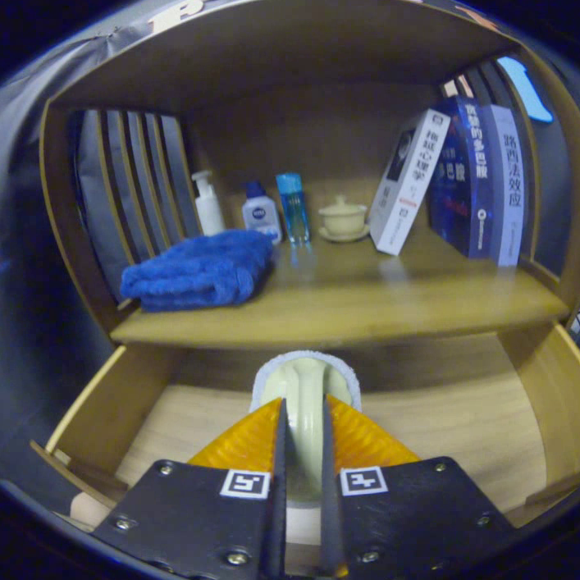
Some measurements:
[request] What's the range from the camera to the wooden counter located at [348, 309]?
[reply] roughly 25.7 centimeters
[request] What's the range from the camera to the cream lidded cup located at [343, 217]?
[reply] roughly 39.6 centimeters
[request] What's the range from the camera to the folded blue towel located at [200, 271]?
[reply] roughly 27.8 centimeters
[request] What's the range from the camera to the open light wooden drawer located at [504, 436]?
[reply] roughly 19.3 centimeters
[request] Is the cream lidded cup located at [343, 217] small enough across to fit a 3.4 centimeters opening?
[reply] no
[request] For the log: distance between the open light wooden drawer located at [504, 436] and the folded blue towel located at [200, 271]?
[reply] roughly 40.2 centimeters
